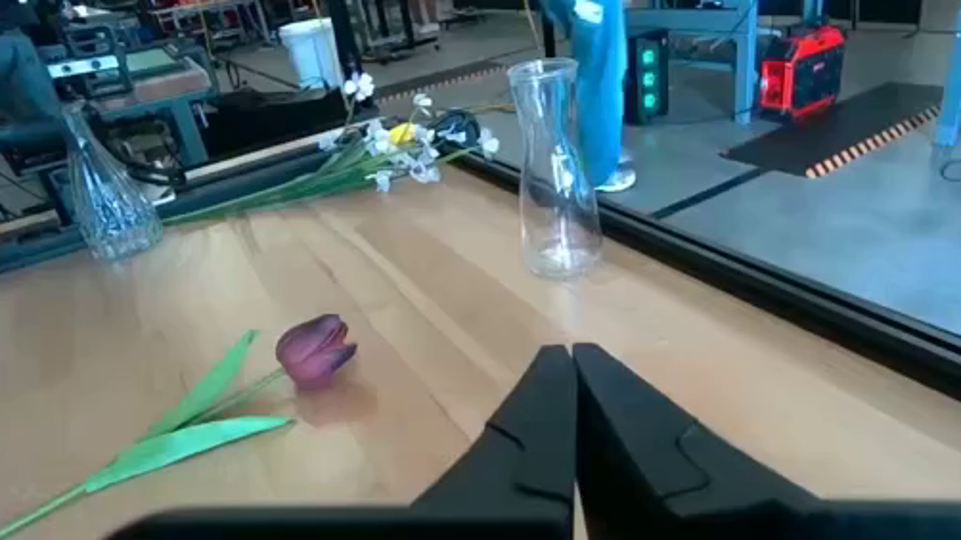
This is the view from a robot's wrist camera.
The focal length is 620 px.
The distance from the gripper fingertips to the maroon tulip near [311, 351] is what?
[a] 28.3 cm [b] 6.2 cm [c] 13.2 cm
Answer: a
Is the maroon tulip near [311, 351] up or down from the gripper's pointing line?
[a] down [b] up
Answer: a
